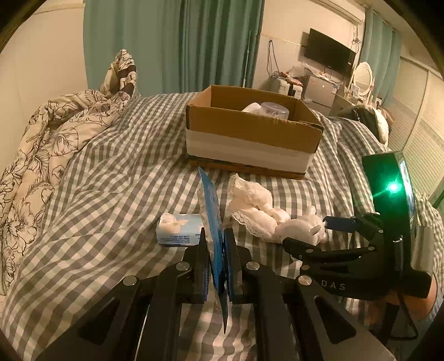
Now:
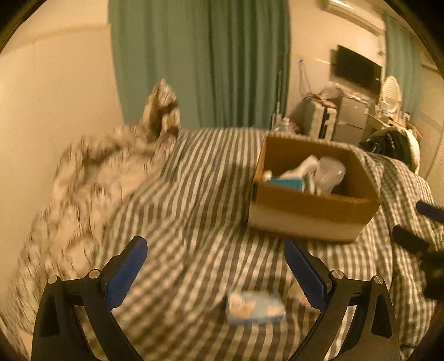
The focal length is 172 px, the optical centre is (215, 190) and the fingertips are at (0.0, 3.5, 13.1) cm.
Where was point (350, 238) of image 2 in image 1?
[298, 171]
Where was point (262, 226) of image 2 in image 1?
[201, 157]
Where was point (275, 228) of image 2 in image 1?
[214, 158]
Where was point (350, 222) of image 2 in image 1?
[293, 149]
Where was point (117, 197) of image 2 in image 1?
[74, 145]
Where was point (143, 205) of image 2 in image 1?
[95, 146]
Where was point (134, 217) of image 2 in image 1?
[87, 159]
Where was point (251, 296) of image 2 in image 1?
[184, 216]
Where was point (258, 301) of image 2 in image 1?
[190, 220]
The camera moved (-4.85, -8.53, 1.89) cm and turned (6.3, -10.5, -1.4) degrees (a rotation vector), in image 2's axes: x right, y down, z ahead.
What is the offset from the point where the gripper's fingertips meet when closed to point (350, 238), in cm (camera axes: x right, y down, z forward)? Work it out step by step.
Same point in image 1: (298, 171)
Lens distortion: too large to triangulate
Estimated depth ≈ 22.2 cm
Right of the camera ≈ 23.6 cm
Down from the camera ≈ 8.4 cm
From the fingertips = (right, down, depth) − fingertips = (23.6, 8.4, 22.2) − (0.0, 3.5, 13.1) = (23.6, 4.9, 9.1) cm
Between the fingers? no
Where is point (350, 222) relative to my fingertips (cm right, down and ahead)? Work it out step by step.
Same point in image 1: (293, 149)
Lens distortion: too large to triangulate
Estimated depth ≈ 20.0 cm
Right of the camera ≈ 20.9 cm
Down from the camera ≈ 4.9 cm
From the fingertips = (right, down, depth) − fingertips = (20.9, 4.9, 20.0) − (0.0, 3.5, 13.1) = (20.9, 1.4, 6.9) cm
Between the fingers? no
